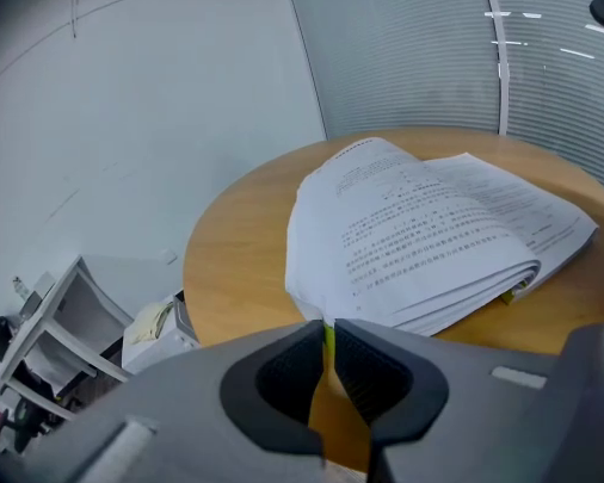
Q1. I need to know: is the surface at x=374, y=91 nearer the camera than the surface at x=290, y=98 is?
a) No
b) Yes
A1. b)

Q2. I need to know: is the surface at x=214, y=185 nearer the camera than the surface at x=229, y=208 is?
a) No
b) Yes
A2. a)

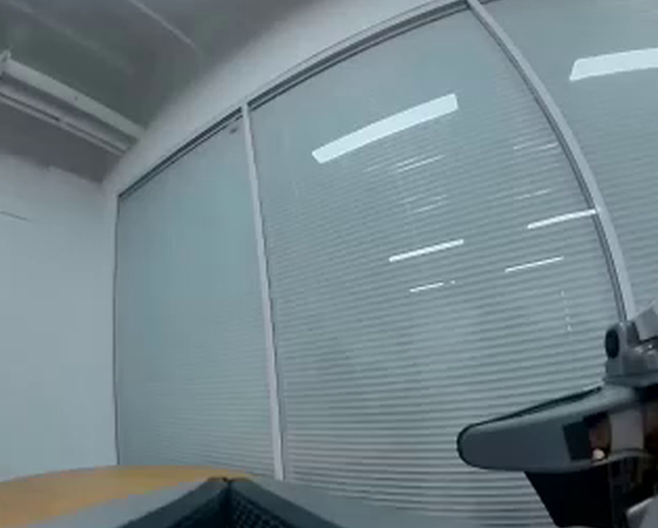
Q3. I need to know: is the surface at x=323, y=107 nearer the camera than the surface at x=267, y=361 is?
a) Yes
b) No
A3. b)

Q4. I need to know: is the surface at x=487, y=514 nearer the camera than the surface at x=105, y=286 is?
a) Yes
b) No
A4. a)

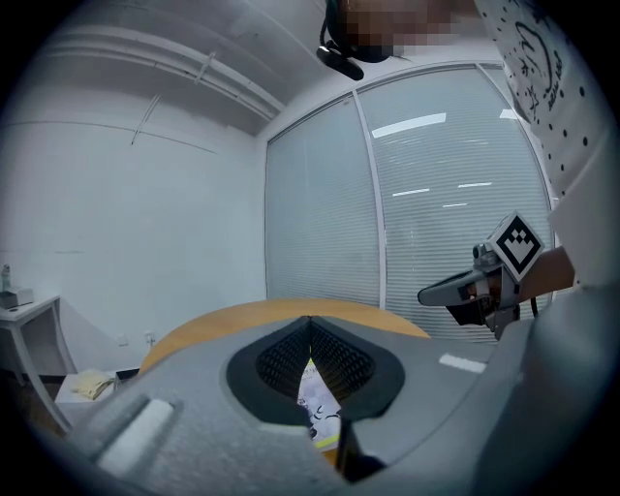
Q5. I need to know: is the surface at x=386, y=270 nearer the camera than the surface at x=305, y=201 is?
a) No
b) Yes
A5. b)

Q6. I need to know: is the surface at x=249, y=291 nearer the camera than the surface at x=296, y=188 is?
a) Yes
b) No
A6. b)

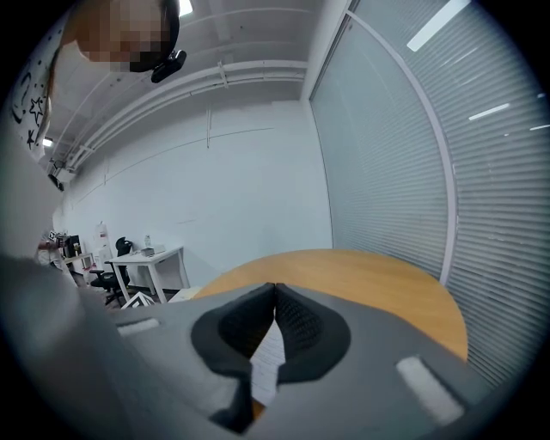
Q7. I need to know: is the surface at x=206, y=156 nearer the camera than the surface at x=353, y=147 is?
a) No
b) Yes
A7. a)

